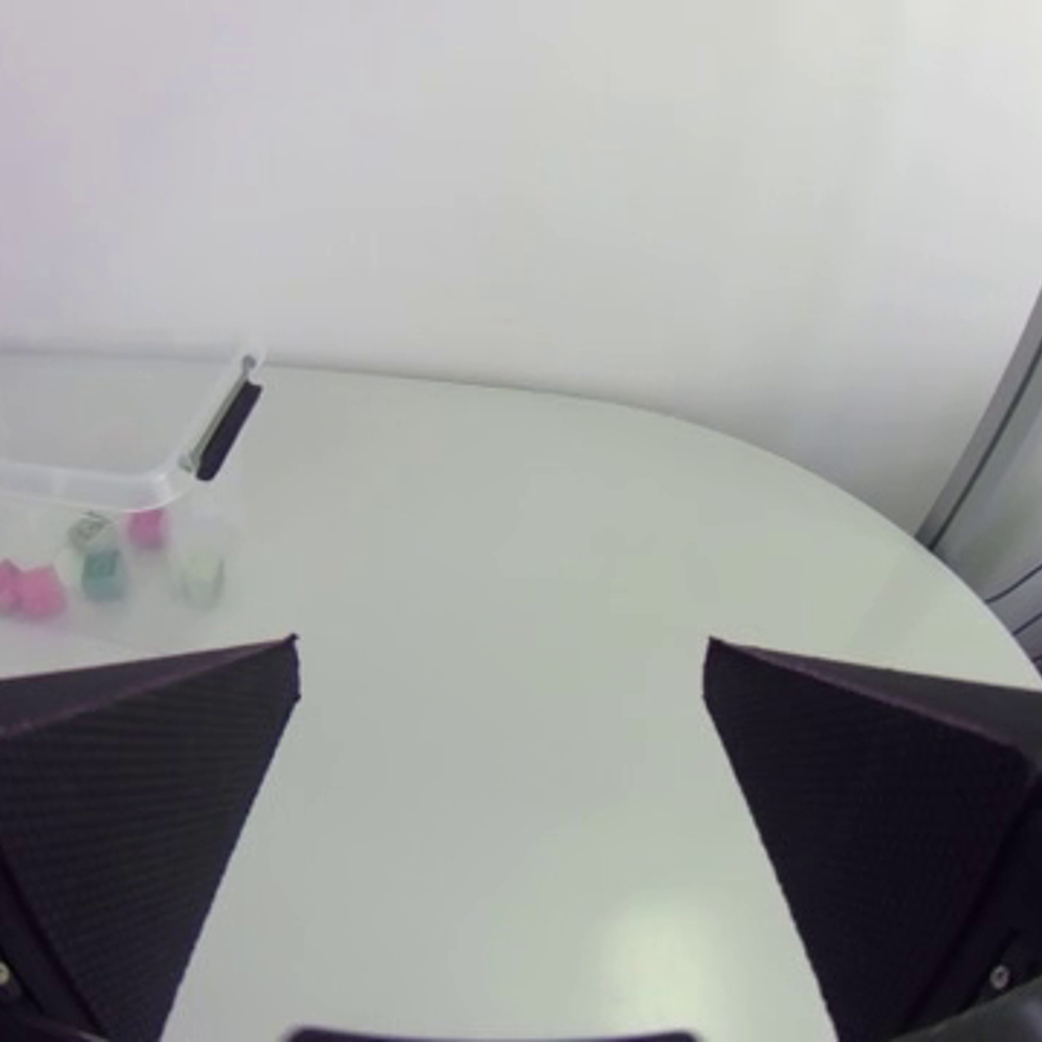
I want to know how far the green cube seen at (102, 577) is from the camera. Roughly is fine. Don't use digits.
Thirty-seven centimetres
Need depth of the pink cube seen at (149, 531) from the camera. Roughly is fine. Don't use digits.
Thirty-four centimetres
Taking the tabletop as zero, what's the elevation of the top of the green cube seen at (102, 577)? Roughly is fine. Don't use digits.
Nine centimetres
